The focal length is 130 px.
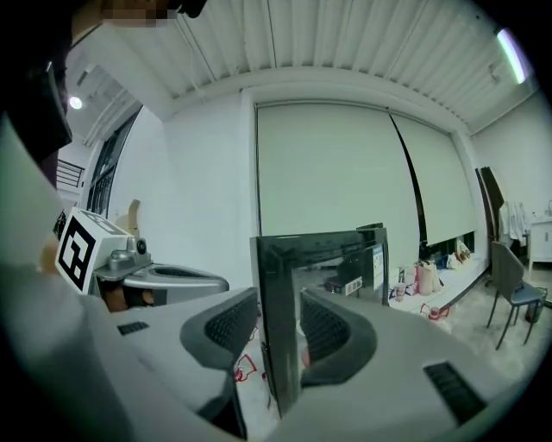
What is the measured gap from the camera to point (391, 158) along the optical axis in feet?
3.585

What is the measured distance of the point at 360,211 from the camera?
108.3 cm

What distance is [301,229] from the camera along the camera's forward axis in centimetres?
109.4

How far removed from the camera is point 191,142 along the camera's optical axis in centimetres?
110.0

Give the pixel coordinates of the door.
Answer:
(318,258)

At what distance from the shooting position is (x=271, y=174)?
1152 millimetres

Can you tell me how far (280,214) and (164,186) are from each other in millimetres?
1260

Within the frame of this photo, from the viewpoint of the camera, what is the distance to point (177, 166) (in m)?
1.090

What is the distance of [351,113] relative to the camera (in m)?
1.159

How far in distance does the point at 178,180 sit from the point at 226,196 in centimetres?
60.9

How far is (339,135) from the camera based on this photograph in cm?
114.7

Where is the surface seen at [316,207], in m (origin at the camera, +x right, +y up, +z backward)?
(0.328, 0.135, -1.104)

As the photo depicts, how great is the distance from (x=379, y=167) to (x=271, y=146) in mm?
1149

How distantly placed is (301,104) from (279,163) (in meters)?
0.884

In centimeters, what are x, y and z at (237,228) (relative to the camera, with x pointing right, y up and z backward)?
(-31.6, -4.0, -98.0)
